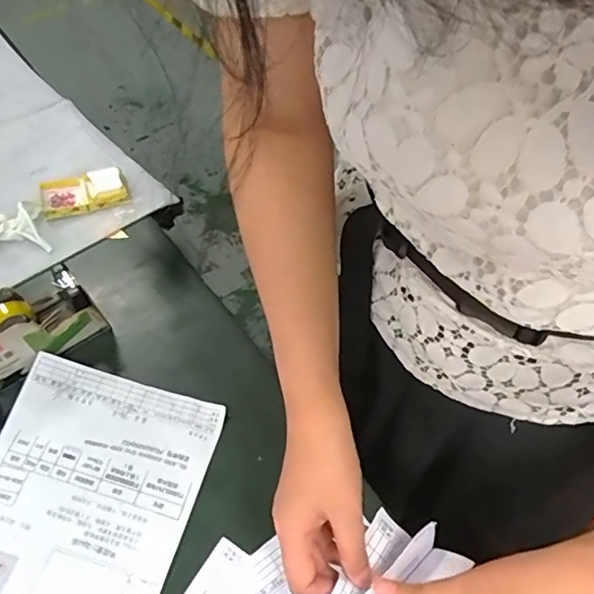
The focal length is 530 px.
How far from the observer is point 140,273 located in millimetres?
628

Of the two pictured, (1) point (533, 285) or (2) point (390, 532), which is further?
(2) point (390, 532)

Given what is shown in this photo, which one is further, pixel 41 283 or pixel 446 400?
pixel 41 283

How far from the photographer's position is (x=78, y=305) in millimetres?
533

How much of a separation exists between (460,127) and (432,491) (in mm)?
453

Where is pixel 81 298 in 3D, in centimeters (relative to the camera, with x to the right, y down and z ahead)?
(-21.9, 0.2, 53.1)

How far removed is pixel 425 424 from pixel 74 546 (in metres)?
0.333

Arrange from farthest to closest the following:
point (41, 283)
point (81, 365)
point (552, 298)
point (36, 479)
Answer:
1. point (41, 283)
2. point (81, 365)
3. point (36, 479)
4. point (552, 298)

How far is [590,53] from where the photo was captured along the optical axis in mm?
179

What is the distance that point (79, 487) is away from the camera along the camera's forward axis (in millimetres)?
484

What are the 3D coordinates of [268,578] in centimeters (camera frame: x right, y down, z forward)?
(-2.4, 24.0, 43.8)

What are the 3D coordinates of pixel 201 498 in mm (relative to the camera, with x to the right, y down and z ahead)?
(-89, 187, 479)

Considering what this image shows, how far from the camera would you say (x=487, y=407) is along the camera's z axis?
0.409m

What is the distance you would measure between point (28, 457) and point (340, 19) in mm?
474

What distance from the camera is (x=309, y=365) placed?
35.2cm

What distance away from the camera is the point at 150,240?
0.655 metres

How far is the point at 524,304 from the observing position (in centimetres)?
28.1

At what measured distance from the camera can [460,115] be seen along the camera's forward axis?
197 mm

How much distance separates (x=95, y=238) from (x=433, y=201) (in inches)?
20.76

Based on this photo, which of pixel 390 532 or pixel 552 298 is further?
pixel 390 532

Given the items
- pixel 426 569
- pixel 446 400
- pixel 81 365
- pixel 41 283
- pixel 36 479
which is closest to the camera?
pixel 426 569

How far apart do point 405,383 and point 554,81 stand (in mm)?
304

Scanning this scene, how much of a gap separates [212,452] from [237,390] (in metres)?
0.069
